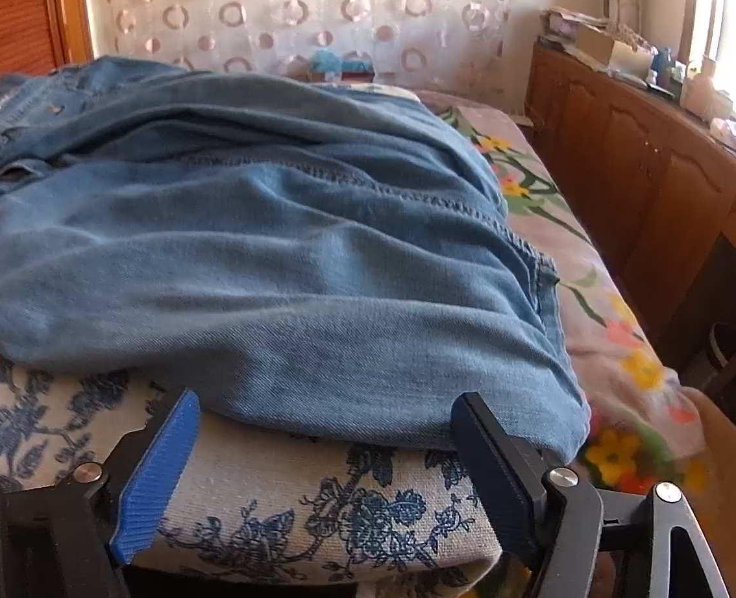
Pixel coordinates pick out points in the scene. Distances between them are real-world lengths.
> Between point [279, 427] and point [616, 277], what's the distance?
The actual distance between point [279, 427] and point [616, 277] is close to 147.4 cm.
> Depth estimate for point [311, 211], please.
The estimated depth of point [311, 211] from the camera is 19.1 cm.
> how much behind point [279, 427] is point [616, 277]
Seen from the camera, point [616, 277] lies further off than point [279, 427] by about 113.3 cm.
> For point [434, 403] and point [285, 132], which is farther from the camera?
When point [434, 403] and point [285, 132] are compared by camera distance, the farther is point [285, 132].
> Identify whichever of point [328, 58] and point [411, 267] lies farther from the camera.
Ranking point [328, 58] and point [411, 267] by depth, the farther comes out as point [328, 58].
